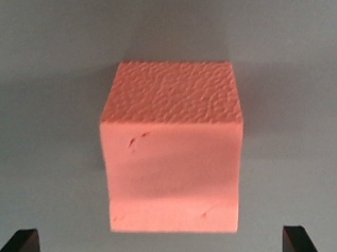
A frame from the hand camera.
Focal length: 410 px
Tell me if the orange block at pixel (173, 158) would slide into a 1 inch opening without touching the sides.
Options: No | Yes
No

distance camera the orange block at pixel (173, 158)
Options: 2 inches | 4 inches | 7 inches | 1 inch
7 inches

